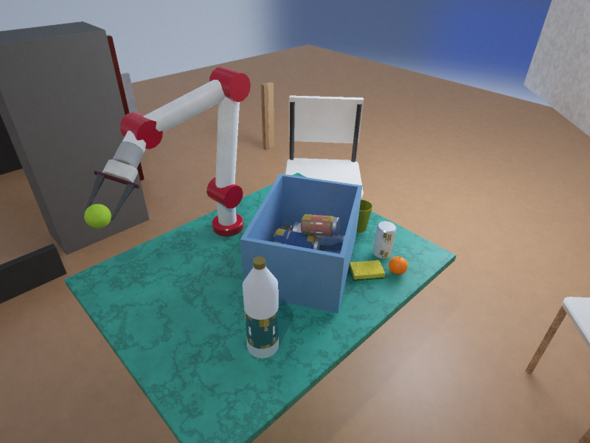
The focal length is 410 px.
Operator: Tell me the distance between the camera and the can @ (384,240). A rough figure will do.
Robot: About 141 cm from the camera.
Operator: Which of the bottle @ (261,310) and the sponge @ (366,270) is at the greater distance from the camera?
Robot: The sponge sits farther back.
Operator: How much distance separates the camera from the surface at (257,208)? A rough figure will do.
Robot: The surface at (257,208) sits about 171 cm away.
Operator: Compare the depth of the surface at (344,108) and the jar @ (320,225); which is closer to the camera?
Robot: The jar @ (320,225) is in front.
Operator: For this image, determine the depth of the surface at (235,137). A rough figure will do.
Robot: 139 cm or so.
